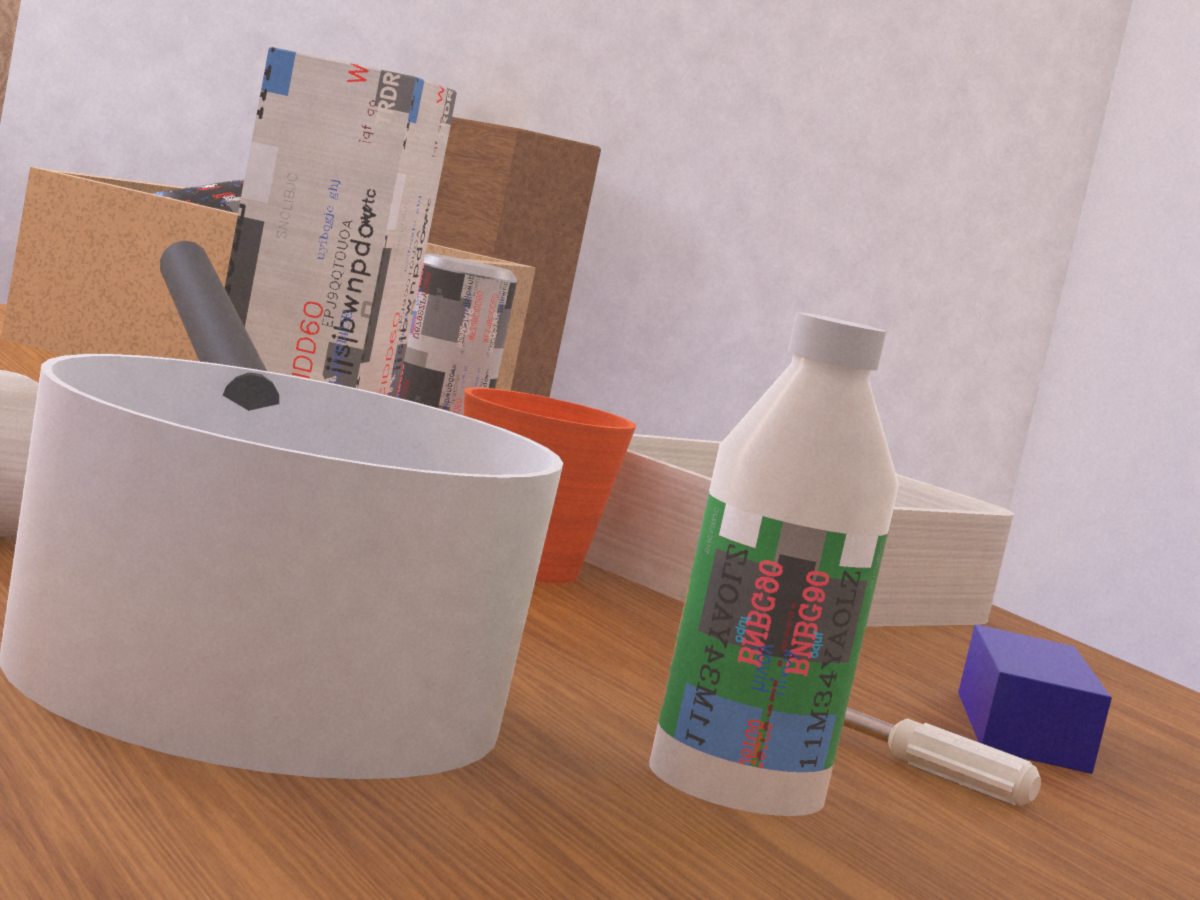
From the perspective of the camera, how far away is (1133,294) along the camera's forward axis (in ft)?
13.001

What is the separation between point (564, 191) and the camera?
3.276m

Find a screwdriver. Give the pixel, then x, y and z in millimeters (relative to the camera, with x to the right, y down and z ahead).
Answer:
(954, 757), at (130, 112, 704)

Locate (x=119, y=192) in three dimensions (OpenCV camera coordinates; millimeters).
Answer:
(-323, -173, 1292)

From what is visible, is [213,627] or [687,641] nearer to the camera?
[213,627]

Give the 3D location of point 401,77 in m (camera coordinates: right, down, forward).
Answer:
(-0.087, -0.164, 0.846)

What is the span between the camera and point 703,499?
0.925 meters

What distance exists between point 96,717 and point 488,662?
0.119 metres

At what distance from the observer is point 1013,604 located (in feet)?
13.668

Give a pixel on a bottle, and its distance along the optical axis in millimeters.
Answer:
[782,583], 612 millimeters

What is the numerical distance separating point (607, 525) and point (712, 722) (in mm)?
352

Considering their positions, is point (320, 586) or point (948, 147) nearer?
point (320, 586)

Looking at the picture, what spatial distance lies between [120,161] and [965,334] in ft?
5.926

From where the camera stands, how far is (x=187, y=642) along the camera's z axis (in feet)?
1.819

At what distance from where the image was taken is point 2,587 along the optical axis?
0.700 metres

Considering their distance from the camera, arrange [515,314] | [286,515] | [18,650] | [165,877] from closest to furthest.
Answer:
[165,877]
[286,515]
[18,650]
[515,314]

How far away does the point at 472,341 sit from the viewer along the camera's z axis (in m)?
0.987

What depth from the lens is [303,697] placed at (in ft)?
1.838

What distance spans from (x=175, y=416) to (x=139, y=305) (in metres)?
0.628
